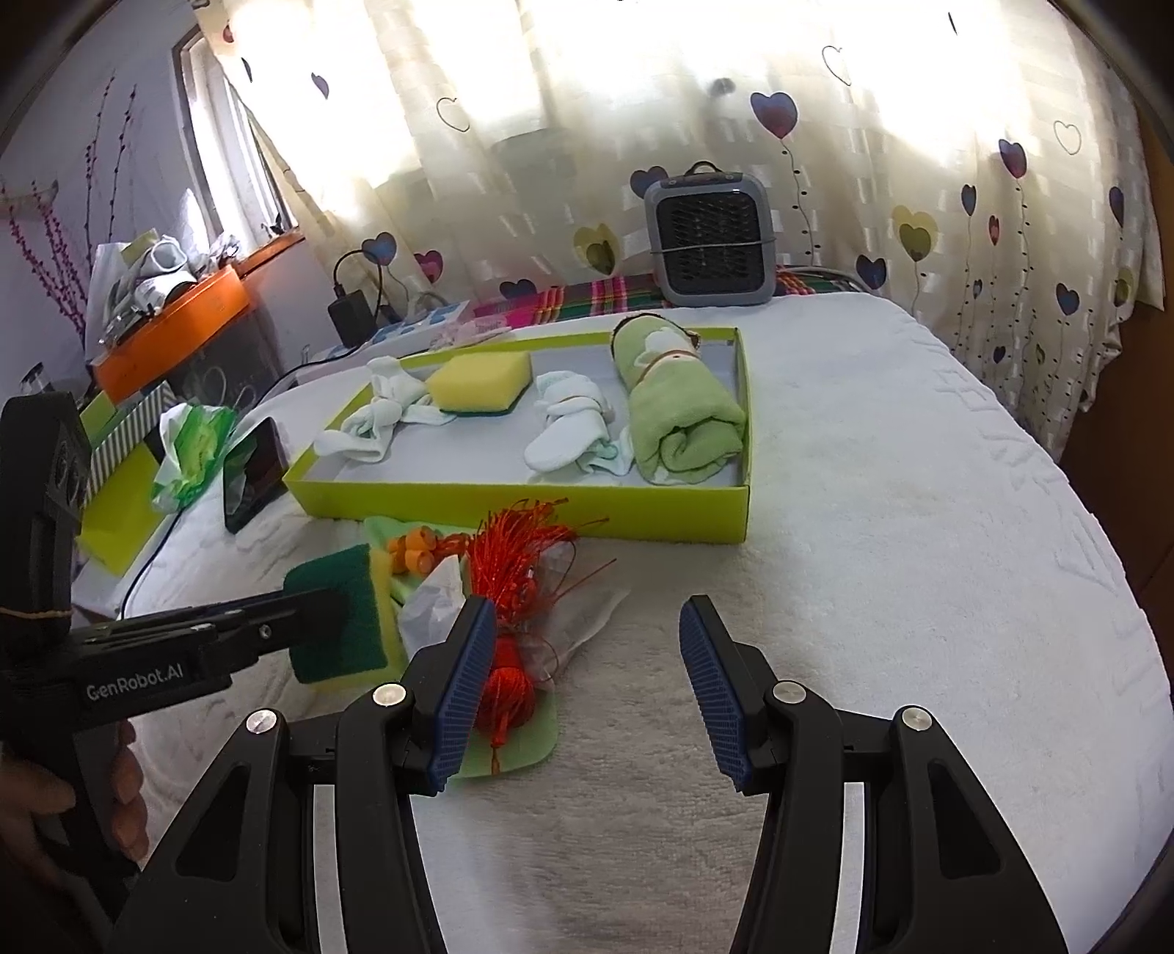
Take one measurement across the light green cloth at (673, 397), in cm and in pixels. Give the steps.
Real size ≈ 4.6 cm
Edge pixels: (629, 407), (725, 387)
Size in pixels = √((725 − 629)² + (407 − 387)²) = 98 px
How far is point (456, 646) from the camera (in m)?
0.093
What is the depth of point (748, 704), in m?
0.072
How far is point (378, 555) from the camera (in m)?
0.186
